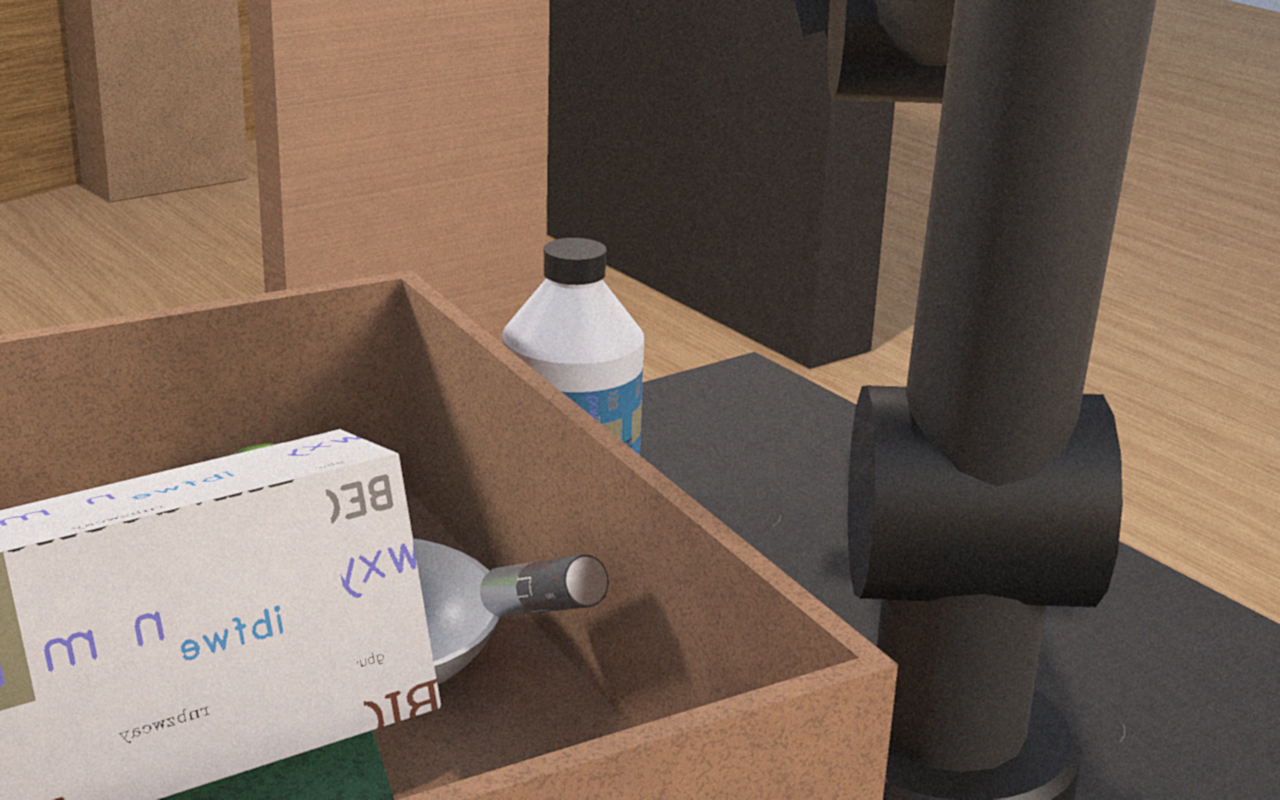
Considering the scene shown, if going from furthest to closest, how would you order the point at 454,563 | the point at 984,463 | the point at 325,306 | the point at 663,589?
the point at 325,306, the point at 454,563, the point at 663,589, the point at 984,463

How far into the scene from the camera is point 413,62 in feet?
6.860

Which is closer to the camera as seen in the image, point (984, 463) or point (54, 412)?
point (984, 463)

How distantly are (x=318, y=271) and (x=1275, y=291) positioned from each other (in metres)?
1.805

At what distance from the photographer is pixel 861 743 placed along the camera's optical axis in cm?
57.8

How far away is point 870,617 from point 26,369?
0.403 m

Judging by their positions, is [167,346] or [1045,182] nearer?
[1045,182]

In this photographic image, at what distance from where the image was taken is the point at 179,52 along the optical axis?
3301 millimetres

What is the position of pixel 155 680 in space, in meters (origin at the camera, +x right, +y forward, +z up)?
(-0.167, 0.605, -0.096)

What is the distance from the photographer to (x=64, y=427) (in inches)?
32.09

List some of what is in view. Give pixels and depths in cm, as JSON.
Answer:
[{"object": "battery", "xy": [545, 586], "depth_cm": 70.3}]

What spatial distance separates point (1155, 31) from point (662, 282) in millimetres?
2601

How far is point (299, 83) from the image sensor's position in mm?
2011

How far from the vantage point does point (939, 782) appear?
65.5 cm

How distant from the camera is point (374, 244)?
7.050 ft

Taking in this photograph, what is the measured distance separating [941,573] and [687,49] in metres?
2.251

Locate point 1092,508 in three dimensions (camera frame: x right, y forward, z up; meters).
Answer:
(0.156, 0.608, -0.037)

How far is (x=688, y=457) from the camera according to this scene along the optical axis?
973 mm
